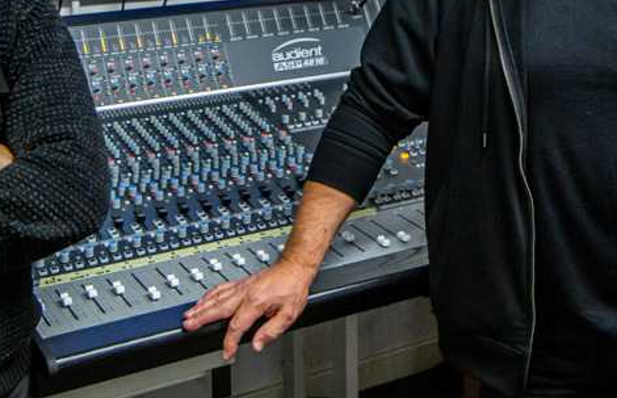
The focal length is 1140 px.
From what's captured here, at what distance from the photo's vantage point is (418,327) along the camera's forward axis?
131 inches

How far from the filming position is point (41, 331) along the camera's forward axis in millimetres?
1646

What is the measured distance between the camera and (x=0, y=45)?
1528 millimetres

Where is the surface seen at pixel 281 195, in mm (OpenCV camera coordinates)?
(-49, -8, 2072)

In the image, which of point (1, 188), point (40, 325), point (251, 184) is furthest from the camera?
point (251, 184)

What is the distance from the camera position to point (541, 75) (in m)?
1.69

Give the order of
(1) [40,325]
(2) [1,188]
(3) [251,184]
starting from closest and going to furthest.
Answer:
(2) [1,188] → (1) [40,325] → (3) [251,184]

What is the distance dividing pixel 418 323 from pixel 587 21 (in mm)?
1742

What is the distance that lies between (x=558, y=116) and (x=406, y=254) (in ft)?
1.27

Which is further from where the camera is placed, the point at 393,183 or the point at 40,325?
the point at 393,183

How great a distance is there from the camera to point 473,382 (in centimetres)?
316

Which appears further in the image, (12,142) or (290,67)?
(290,67)

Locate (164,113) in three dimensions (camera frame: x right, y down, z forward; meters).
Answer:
(-0.28, -0.17, 2.23)

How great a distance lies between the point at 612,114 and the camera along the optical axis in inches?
66.6

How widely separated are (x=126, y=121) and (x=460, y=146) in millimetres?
718

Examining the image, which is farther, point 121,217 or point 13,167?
point 121,217

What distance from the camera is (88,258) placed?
1.83 metres

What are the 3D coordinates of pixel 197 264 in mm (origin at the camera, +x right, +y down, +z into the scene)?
(-180, 105, 1850)

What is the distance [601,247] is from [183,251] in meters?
0.67

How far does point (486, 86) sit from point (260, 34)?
824 millimetres

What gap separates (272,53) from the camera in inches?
95.3

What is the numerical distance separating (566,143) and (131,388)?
2.57ft

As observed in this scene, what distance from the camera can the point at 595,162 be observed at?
1.70 meters
